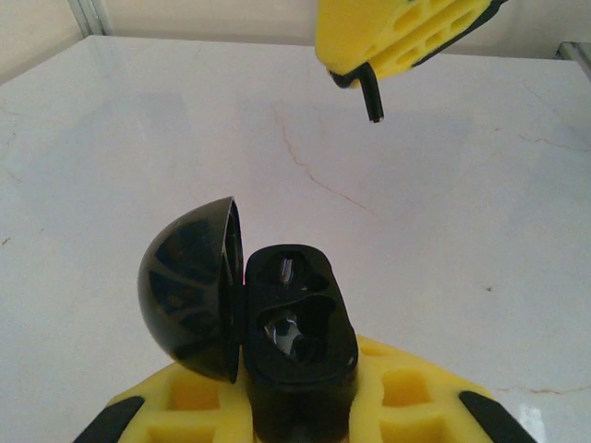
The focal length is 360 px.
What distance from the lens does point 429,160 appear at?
316 millimetres

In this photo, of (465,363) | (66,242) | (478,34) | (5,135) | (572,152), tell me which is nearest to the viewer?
(465,363)

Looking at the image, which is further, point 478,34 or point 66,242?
point 478,34

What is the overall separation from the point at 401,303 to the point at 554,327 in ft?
0.279

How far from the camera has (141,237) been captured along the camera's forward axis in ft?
0.869

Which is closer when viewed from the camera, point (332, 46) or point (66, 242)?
point (332, 46)

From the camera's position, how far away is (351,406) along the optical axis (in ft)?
0.209

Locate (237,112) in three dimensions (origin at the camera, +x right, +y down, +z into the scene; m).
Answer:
(-0.063, -0.115, 0.389)

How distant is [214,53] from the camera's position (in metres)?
0.510

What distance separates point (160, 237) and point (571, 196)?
1.042 feet

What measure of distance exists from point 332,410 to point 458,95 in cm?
41.0

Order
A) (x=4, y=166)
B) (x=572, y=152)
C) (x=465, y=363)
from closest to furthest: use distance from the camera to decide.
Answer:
(x=465, y=363)
(x=572, y=152)
(x=4, y=166)

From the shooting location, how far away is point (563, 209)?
0.878 feet

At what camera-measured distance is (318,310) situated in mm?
77

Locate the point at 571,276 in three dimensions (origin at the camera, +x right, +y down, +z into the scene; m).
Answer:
(0.174, 0.036, 0.227)

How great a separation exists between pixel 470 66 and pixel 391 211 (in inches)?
11.41

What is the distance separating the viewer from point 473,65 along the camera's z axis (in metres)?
0.447

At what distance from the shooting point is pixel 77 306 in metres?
0.226

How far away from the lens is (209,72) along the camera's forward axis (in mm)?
466

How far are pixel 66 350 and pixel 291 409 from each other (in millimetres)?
200

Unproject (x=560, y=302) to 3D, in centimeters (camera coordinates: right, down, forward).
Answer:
(15.7, 4.9, 21.4)

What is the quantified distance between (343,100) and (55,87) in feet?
1.187

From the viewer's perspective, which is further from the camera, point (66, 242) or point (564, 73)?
point (564, 73)
